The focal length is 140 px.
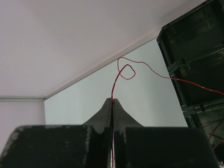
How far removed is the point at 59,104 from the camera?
0.847 meters

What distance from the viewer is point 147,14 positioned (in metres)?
0.415

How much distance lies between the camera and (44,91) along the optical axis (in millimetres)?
884

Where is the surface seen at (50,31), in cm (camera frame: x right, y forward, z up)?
(-18.6, 39.8, 15.5)

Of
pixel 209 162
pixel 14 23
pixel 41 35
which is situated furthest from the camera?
pixel 41 35

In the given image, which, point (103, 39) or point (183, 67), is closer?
point (183, 67)

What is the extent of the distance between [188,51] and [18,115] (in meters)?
0.999

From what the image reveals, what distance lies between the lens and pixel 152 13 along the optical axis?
415 mm

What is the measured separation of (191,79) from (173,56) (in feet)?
0.331

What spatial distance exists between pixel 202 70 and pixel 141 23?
0.237m

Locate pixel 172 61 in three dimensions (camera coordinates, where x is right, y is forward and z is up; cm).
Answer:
(17.5, 40.8, 7.0)

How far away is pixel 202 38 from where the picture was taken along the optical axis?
38.8 cm

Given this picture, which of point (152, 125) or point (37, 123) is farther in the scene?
point (37, 123)

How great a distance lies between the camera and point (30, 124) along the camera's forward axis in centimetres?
90.4

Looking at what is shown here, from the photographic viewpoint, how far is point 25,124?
0.884 metres

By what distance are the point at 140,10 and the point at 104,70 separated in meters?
0.306

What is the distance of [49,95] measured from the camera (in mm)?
948

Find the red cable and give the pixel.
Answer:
(114, 85)
